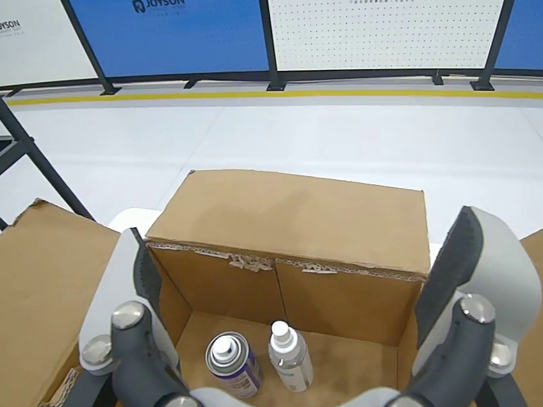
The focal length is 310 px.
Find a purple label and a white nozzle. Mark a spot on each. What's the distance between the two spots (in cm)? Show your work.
Purple label: pixel (244, 381), depth ≈ 32.1 cm
White nozzle: pixel (280, 331), depth ≈ 30.3 cm
Offset across the image ≈ 7.0 cm
Depth offset = 32.1 − 30.3 = 1.8 cm
Total distance = √(offset across the image² + depth offset²) = √(7.0² + 1.8²) = 7.2 cm
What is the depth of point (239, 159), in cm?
172.1
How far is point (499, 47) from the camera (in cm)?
193.9
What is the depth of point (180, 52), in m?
2.303
